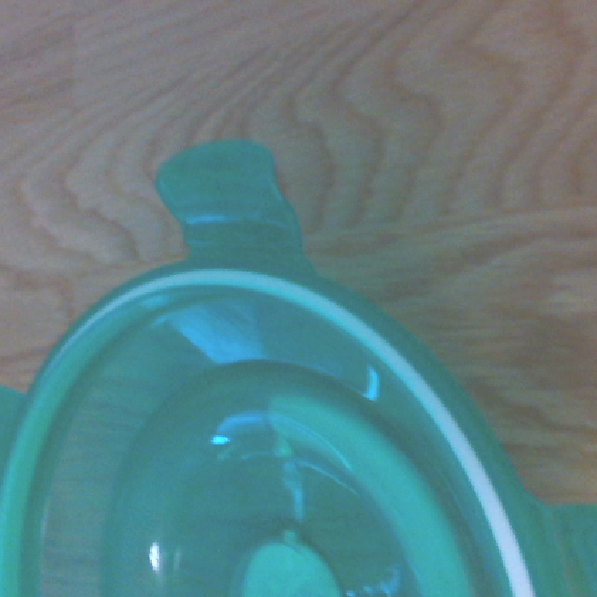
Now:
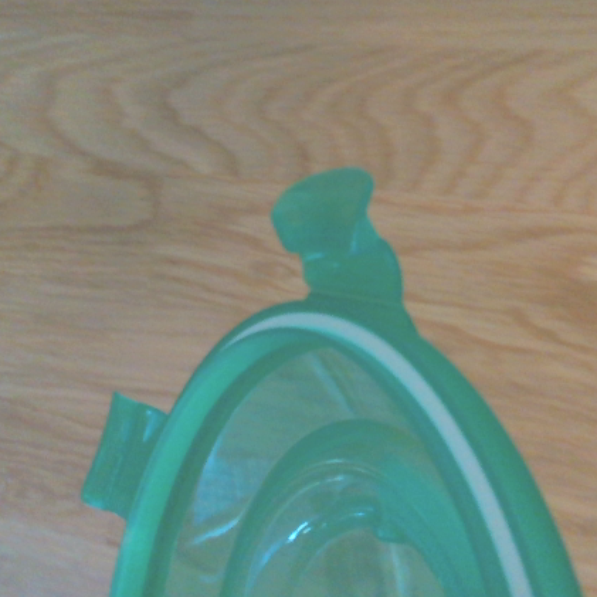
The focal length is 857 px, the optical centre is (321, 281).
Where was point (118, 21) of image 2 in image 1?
[16, 111]
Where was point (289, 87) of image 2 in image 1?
[170, 133]
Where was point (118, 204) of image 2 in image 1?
[39, 321]
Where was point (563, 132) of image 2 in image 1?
[484, 95]
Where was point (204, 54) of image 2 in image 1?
[89, 121]
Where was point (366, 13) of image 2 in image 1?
[229, 13]
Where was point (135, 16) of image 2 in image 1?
[28, 99]
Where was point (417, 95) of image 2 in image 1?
[300, 100]
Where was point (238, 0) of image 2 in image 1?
[110, 46]
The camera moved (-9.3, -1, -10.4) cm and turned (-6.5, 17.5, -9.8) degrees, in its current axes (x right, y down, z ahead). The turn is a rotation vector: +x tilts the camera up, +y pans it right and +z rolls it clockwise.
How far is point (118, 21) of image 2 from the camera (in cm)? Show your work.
Same point in image 1: (16, 111)
Lens distortion: small
Without the rotation = (16, 111) rotated by (6.5, -17.5, 9.8) degrees = (-292, -120)
Parallax in x = -292 - 118 = -410 px
Pixels from centre = -292 - 321 = -613 px
Depth = (focal length * move right - pixels from centre * move ahead) / parallax = (857 * (-9.3) - (-613) * (-10.4)) / (-410) = (-7970.1 - 6375.2) / (-410) = -14345.3 / (-410) = 35.0 cm
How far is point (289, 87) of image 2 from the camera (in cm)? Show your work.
Same point in image 1: (170, 133)
Lens distortion: small
Without the rotation = (170, 133) rotated by (6.5, -17.5, 9.8) degrees = (-91, -43)
Parallax in x = -91 - 289 = -380 px
Pixels from centre = -91 - 321 = -412 px
Depth = (focal length * move right - pixels from centre * move ahead) / parallax = (857 * (-9.3) - (-412) * (-10.4)) / (-380) = (-7970.1 - 4284.8) / (-380) = -12254.9 / (-380) = 32.2 cm
